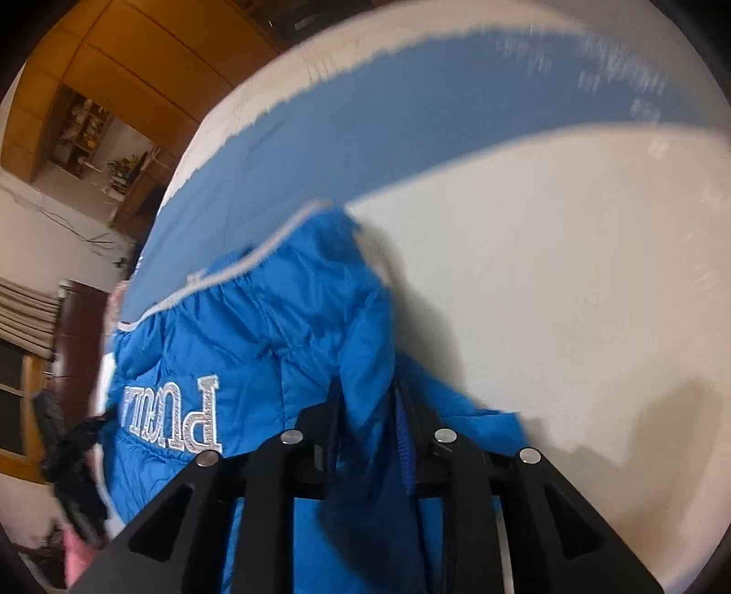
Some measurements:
Prompt: what depth is the spot at pixel x=226, y=199 at
(Unit: millimetres) Tell me briefly.
Response: 289 millimetres or so.

Prompt: Estimate the distance that separates the spot at pixel x=486, y=171 and the spot at pixel x=492, y=469. (Unit: millimetres) Answer in a sentence.
Response: The distance is about 162 millimetres.

Prompt: Estimate the distance from the camera to the spot at pixel x=569, y=469. (Unit: millimetres) Tell me briefly.
Response: Roughly 84 millimetres.

Prompt: depth from camera for the spot at pixel x=486, y=171
(Unit: millimetres) Tell me briefly.
Response: Approximately 148 millimetres.

Prompt: Tell me the distance from the viewpoint to the spot at pixel x=492, y=469. (Unit: millimetres) Tell me briefly.
Response: Around 67 millimetres.

